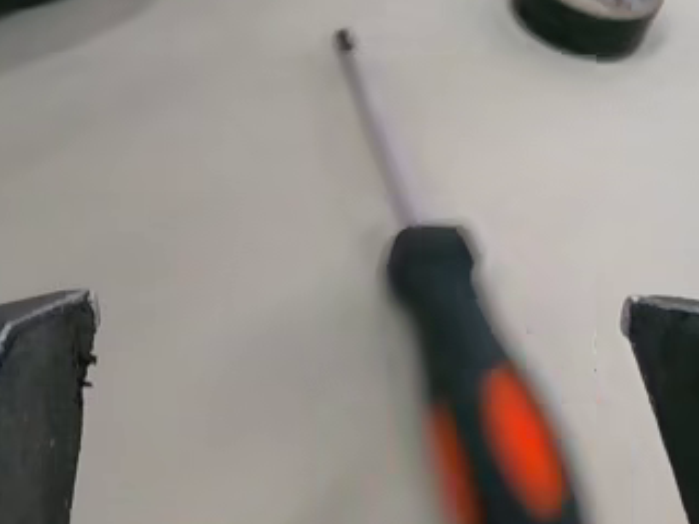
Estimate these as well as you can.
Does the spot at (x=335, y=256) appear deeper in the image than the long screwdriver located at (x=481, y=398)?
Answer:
Yes.
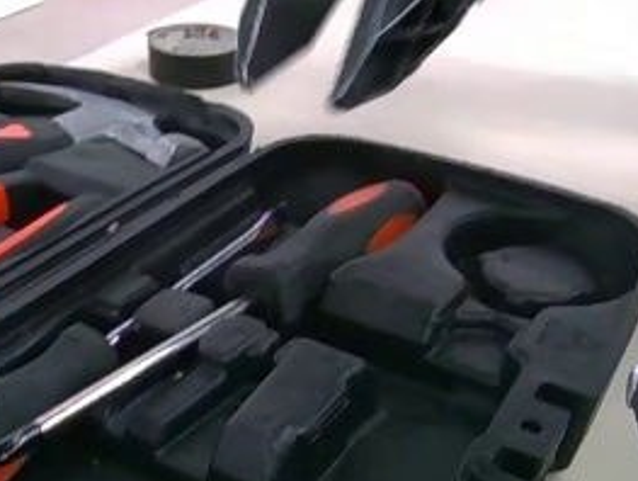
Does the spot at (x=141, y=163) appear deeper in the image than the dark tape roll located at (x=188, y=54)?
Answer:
No.
